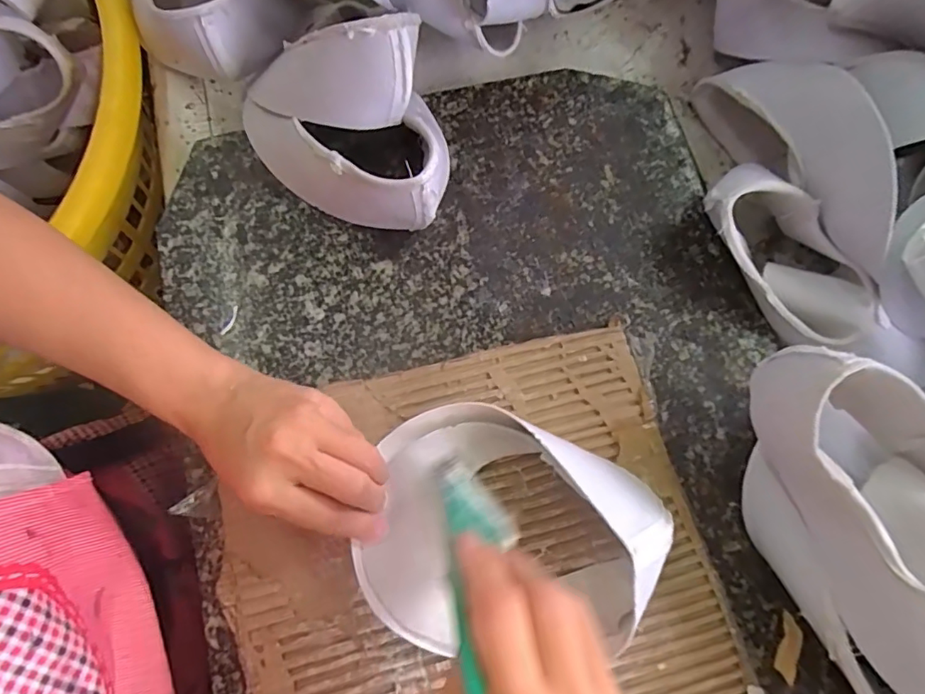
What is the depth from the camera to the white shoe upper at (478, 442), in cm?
28.1
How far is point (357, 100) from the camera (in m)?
0.291
